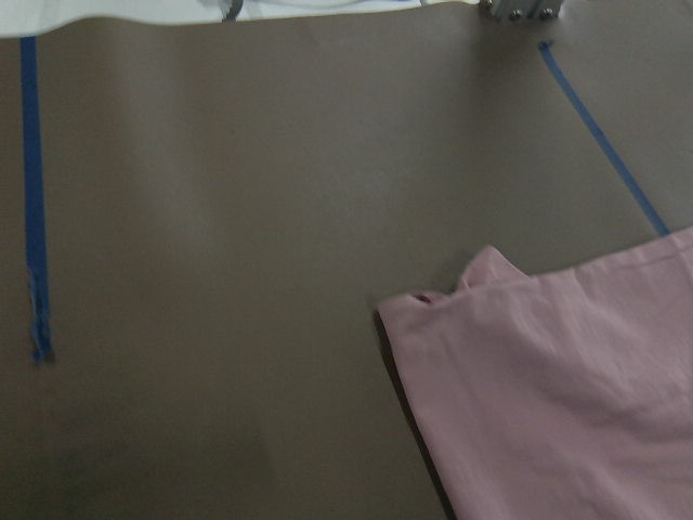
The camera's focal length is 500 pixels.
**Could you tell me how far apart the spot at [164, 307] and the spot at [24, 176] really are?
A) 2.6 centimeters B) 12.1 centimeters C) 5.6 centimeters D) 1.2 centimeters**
B

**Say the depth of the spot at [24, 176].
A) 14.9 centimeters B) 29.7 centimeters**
B

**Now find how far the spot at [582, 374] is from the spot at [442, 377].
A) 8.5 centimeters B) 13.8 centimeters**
A

